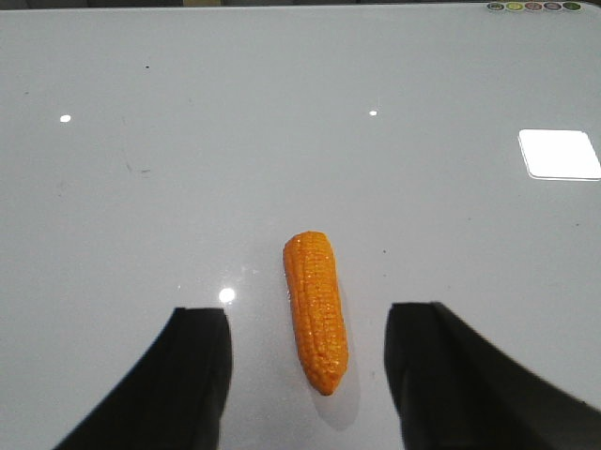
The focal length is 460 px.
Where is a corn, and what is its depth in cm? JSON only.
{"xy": [310, 264], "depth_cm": 37.5}
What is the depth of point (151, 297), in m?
0.411
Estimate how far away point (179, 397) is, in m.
0.080
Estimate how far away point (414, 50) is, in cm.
65.5
